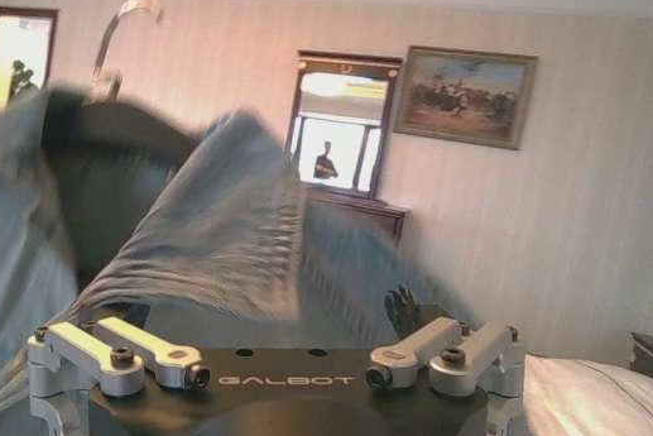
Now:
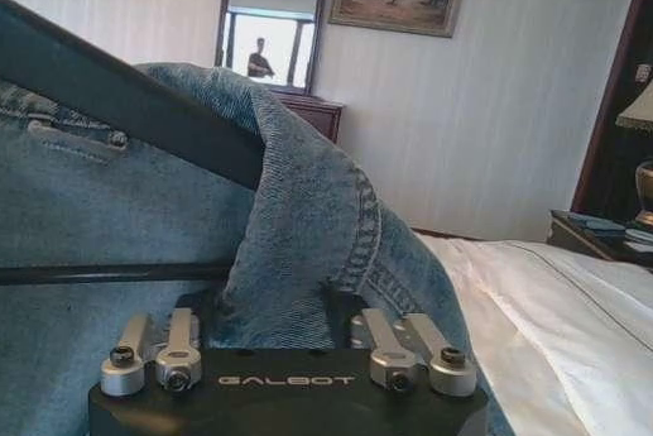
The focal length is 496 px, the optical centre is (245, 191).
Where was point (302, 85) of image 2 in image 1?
[367, 188]
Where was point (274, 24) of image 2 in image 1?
[342, 129]
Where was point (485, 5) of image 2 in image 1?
[552, 120]
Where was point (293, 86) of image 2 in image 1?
[358, 189]
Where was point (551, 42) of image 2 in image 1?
[625, 157]
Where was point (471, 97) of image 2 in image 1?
[541, 209]
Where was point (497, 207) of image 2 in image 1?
[573, 326]
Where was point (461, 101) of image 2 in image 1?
[530, 212]
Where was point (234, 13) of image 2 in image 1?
[304, 117]
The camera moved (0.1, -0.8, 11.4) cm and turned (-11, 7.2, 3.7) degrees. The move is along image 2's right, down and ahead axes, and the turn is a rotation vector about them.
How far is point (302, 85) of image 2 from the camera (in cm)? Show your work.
Match in image 1: (367, 188)
Lens distortion: small
Corrected for the turn = (367, 188) rotated by (11, -7.2, -3.7) degrees = (301, 87)
Disparity in y = 87 - 85 = 2 px, too small to triangulate
Depth: about 345.4 cm
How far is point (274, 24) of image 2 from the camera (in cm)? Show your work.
Match in image 1: (342, 129)
Lens distortion: small
Corrected for the turn = (342, 129) rotated by (11, -7.2, -3.7) degrees = (274, 26)
Disparity in y = 26 - 24 = 2 px, too small to triangulate
Depth: about 340.5 cm
